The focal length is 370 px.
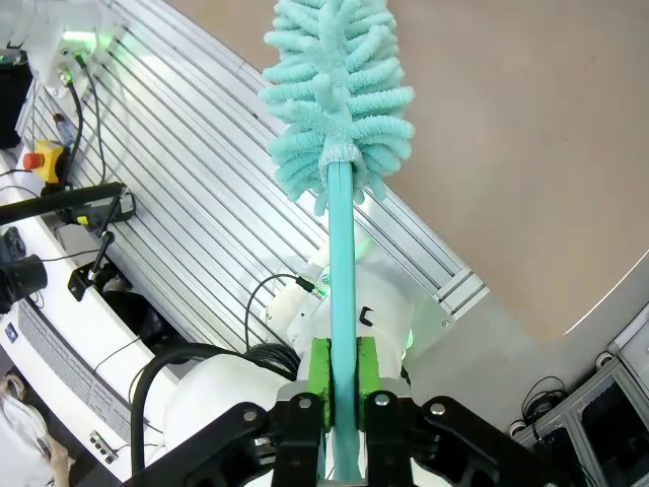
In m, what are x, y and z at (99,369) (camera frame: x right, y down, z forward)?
(-0.476, 0.252, 0.653)

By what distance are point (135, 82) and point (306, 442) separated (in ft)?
2.318

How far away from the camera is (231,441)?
89 millimetres

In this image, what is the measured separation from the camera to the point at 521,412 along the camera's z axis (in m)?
1.324

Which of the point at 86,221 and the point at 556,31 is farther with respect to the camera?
the point at 86,221

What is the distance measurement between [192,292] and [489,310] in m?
1.050

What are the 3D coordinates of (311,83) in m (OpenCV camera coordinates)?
(-0.004, -0.064, 0.129)

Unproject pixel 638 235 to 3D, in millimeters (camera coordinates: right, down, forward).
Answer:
(387, -19, 329)

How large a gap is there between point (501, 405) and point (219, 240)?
1362mm

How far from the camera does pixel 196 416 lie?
0.765ft

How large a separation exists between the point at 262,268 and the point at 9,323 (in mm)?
818

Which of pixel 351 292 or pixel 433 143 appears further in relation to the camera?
pixel 433 143

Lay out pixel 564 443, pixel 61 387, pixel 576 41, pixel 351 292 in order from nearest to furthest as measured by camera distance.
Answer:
pixel 351 292 < pixel 576 41 < pixel 61 387 < pixel 564 443

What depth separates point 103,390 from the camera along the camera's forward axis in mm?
659

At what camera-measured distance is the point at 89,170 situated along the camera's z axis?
0.654 m

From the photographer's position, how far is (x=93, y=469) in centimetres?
102.9

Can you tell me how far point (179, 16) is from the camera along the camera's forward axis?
0.527 m

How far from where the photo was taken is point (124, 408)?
2.162 ft

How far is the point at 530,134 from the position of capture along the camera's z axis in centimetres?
33.7

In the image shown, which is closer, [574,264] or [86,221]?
[574,264]

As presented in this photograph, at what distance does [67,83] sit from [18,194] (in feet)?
0.891

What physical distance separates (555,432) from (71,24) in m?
1.928

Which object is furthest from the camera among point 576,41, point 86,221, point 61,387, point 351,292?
point 61,387
